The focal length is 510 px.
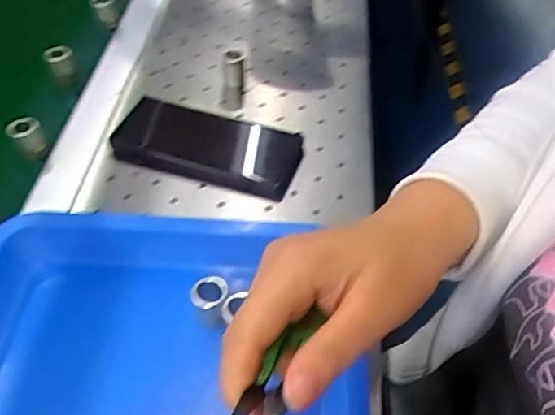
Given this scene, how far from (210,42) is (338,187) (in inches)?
10.19

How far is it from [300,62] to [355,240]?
1.280 ft

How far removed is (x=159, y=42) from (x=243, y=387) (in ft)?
1.557

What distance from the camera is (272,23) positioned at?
2.075 ft

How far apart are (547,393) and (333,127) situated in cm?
33.2

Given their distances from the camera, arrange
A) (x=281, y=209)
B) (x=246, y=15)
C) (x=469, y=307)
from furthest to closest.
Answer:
(x=246, y=15) > (x=281, y=209) > (x=469, y=307)

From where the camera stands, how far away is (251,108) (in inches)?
19.98

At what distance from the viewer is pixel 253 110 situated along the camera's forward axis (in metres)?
0.508

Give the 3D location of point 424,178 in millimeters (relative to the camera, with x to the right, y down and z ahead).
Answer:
(79, -15, 278)

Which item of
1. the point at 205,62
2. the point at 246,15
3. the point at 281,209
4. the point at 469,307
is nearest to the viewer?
the point at 469,307

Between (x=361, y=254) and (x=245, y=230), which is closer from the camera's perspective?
(x=361, y=254)

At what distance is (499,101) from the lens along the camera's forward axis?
1.133ft

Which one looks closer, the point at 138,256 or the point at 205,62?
the point at 138,256

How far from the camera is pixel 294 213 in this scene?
418 millimetres

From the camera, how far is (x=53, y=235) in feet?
1.173

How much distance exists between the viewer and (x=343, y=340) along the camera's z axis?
0.194 meters

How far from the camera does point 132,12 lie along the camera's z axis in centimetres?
63.7

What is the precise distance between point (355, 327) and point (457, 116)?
5.361ft

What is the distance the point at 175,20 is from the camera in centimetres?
61.1

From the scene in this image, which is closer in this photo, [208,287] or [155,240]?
[208,287]

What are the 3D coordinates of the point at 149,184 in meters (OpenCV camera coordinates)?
(-0.109, -0.018, 0.434)

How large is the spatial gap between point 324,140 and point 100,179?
20.4cm

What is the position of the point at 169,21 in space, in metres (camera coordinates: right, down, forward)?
(-0.123, -0.209, 0.606)
